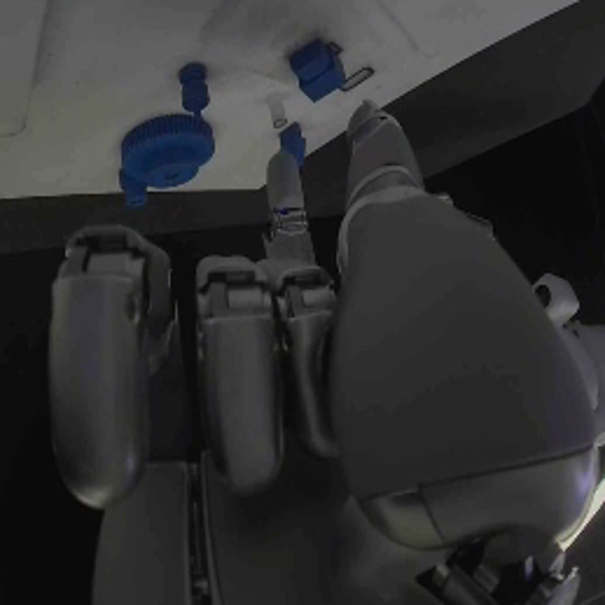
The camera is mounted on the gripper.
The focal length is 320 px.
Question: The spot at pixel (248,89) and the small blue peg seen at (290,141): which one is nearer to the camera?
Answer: spot at pixel (248,89)

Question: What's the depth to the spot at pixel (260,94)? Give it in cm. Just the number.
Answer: 17.5

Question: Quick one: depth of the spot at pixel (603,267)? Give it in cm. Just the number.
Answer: 93.6

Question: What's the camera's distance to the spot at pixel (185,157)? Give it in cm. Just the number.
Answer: 18.3

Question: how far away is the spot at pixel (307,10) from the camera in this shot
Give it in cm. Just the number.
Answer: 10.9

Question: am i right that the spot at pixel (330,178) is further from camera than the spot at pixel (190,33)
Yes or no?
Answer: yes

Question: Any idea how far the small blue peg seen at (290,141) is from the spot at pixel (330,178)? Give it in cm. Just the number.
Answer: 19.8

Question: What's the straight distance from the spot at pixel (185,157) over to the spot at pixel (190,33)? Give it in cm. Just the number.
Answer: 7.7

